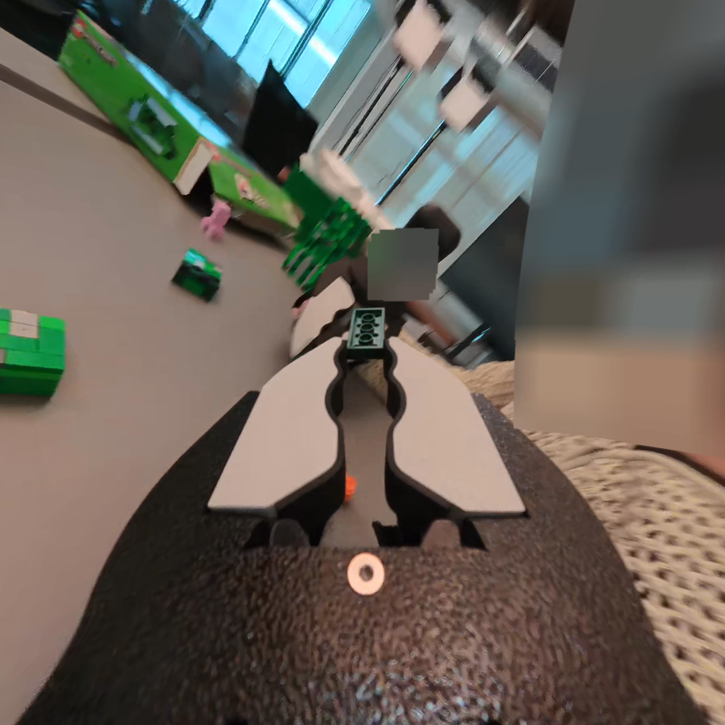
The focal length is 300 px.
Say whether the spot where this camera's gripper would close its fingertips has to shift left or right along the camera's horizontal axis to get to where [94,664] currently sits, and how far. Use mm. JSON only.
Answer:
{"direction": "left", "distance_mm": 39}

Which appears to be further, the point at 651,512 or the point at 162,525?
the point at 651,512

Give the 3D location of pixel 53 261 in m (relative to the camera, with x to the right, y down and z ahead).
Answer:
(-0.182, -0.059, 0.180)

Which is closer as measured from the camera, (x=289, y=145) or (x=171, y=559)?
(x=171, y=559)

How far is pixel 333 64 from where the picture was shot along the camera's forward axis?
153.15 inches

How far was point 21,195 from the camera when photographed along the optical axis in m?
0.20

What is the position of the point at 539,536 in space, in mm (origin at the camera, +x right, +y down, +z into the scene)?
(34, 33, 59)

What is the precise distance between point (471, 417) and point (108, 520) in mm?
134

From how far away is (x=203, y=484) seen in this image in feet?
0.22

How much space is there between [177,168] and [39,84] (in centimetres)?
14.9

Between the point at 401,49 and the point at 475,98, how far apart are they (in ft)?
1.75

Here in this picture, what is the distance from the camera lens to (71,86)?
415 millimetres

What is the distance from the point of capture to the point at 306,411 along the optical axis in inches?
3.44

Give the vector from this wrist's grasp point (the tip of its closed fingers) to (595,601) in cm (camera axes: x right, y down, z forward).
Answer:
(3.8, 4.9, -9.4)

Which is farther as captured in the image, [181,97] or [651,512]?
[181,97]

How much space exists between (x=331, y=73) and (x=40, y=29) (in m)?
2.81

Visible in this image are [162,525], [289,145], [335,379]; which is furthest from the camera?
[289,145]

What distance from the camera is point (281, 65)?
4.10 m

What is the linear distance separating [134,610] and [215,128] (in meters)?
0.72

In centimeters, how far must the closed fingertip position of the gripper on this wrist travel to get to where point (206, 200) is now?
45.9

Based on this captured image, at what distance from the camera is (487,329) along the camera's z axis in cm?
283.8

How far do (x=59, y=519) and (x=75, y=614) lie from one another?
30mm

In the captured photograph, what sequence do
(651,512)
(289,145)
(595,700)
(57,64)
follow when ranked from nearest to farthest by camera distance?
(595,700)
(651,512)
(57,64)
(289,145)

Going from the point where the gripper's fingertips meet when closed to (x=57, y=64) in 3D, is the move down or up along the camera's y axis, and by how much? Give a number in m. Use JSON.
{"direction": "up", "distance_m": 0.420}

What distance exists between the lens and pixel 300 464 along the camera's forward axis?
2.84 inches

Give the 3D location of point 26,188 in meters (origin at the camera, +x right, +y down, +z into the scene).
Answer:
(-0.230, -0.119, 0.208)

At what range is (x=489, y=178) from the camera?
12.579ft
